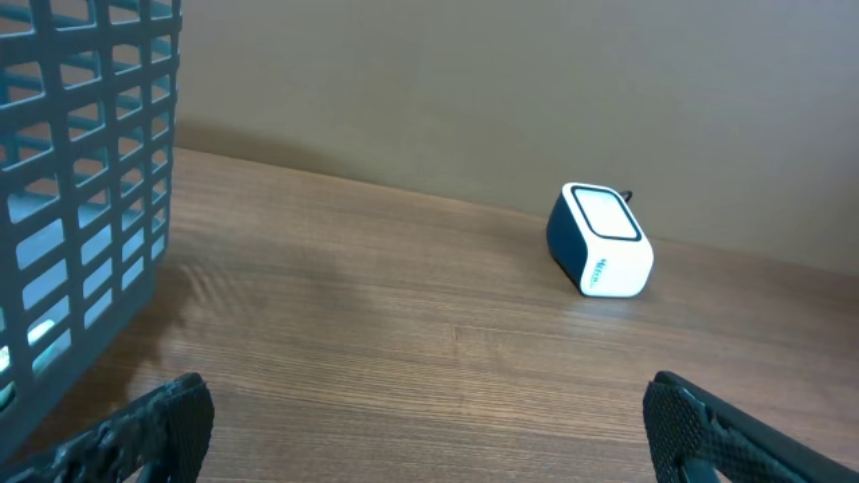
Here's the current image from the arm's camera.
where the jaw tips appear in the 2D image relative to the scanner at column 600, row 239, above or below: below
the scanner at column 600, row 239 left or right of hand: right
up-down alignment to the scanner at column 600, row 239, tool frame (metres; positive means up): -0.131
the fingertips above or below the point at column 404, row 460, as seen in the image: above
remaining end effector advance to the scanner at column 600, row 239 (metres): 0.352
